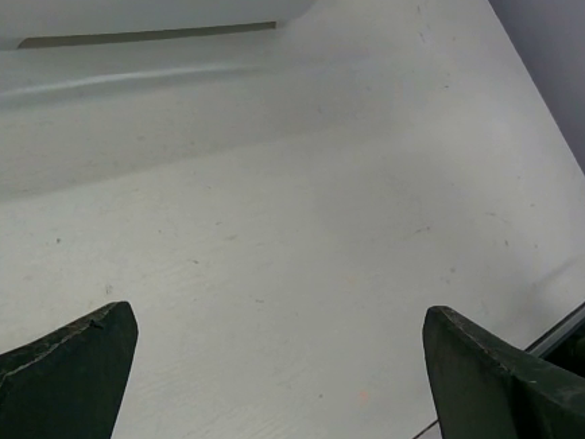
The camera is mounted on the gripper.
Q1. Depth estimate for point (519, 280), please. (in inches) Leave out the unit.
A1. 22.4

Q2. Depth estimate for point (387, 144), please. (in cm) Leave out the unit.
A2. 54.3

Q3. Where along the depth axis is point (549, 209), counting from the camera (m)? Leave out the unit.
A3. 0.650

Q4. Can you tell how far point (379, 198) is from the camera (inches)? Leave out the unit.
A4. 20.0

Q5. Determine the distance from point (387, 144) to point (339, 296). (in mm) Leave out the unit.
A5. 182

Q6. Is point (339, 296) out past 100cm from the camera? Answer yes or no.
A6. no

